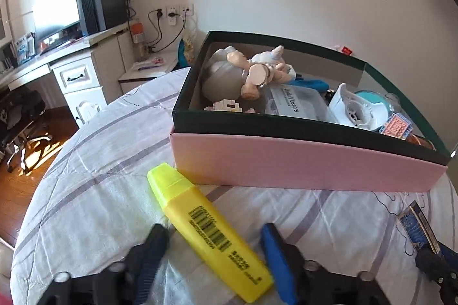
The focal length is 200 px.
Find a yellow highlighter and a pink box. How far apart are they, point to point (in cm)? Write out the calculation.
Yellow highlighter: pixel (196, 218), depth ≈ 10.9 cm
Pink box: pixel (208, 158), depth ≈ 12.0 cm
Gap across the image ≈ 3.5 cm
Depth gap = 12.0 - 10.9 = 1.1 cm
Distance = √(gap across the image² + depth gap²) = √(3.5² + 1.1²) = 3.7 cm
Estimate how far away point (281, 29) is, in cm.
93.2
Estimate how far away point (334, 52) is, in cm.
23.2
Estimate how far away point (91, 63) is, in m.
0.684
